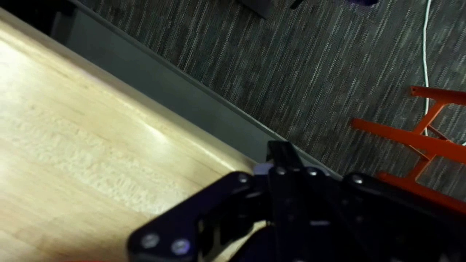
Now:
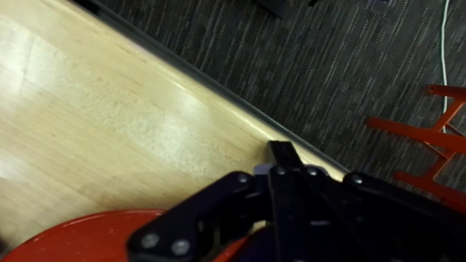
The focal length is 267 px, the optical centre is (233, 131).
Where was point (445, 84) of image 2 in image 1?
[426, 86]
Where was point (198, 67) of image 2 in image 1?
[182, 68]
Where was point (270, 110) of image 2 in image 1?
[255, 112]
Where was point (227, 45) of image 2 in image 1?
[211, 45]
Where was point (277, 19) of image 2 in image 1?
[261, 20]
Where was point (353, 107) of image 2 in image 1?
[338, 108]
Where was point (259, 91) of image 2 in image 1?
[243, 92]
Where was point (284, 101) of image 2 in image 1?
[269, 103]
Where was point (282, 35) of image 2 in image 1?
[266, 36]
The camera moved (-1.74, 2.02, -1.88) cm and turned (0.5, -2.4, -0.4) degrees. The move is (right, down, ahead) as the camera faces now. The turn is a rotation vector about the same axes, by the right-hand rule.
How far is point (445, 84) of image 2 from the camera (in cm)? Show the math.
Same point in image 1: (426, 86)
Lens distortion: small
With the camera's turn undone = (426, 86) rotated by (-0.5, 2.4, 0.4) degrees = (444, 88)
Disparity in y = 88 − 84 = 4 px, too small to triangulate
Depth by eye ≈ 111.5 cm
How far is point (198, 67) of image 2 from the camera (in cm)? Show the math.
Same point in image 1: (182, 68)
Lens distortion: small
With the camera's turn undone = (182, 68) rotated by (-0.5, 2.4, 0.4) degrees = (194, 71)
Disparity in x = 194 − 198 = -4 px, too small to triangulate
Depth by eye ≈ 111.7 cm
